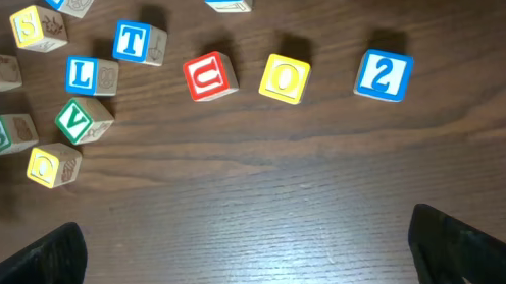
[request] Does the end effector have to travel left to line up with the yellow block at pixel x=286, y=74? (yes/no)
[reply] No
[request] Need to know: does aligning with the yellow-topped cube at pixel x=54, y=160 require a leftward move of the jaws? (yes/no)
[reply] Yes
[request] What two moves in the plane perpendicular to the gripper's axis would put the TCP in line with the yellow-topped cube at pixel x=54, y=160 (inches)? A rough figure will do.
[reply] It's 6 inches left and 3 inches down in the gripper's frame.
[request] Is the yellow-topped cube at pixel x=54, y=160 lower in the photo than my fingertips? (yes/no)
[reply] No.
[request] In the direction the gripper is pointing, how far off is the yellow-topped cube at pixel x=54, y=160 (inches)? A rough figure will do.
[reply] 7 inches ahead.
